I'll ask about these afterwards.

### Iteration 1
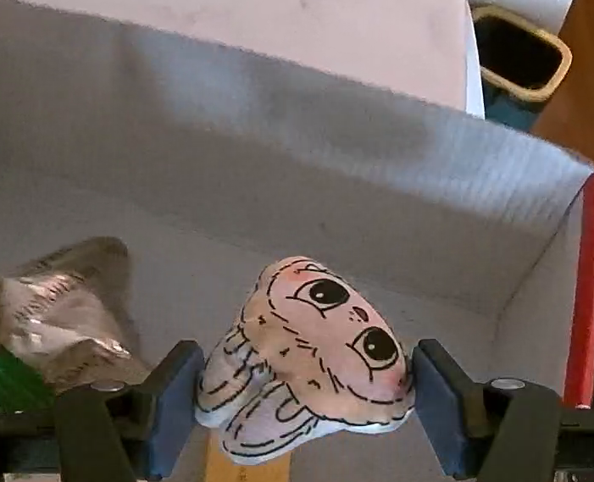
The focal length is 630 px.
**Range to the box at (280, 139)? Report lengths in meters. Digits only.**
0.237

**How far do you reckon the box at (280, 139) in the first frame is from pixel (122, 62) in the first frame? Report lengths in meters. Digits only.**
0.068

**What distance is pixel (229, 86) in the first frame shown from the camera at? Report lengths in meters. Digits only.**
0.226


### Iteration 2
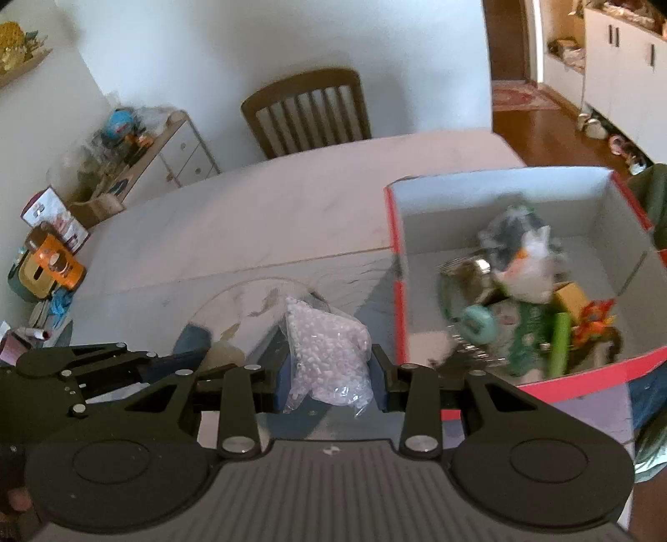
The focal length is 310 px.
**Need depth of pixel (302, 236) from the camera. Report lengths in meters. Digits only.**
0.426

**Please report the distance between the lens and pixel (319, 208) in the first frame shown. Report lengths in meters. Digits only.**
0.259

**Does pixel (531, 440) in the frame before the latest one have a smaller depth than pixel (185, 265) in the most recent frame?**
Yes.

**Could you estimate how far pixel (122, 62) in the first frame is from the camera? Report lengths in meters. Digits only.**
0.230

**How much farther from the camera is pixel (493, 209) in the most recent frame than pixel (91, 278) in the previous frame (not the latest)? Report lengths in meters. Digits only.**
0.043

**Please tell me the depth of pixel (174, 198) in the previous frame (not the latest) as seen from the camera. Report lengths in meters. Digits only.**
0.281

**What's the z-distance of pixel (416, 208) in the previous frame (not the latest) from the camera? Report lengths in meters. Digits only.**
0.242

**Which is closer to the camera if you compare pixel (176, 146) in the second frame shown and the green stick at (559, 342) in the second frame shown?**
green stick at (559, 342) in the second frame shown

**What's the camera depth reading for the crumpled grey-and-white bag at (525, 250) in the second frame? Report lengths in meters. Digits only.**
0.218

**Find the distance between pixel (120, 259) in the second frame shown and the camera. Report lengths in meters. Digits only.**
0.546

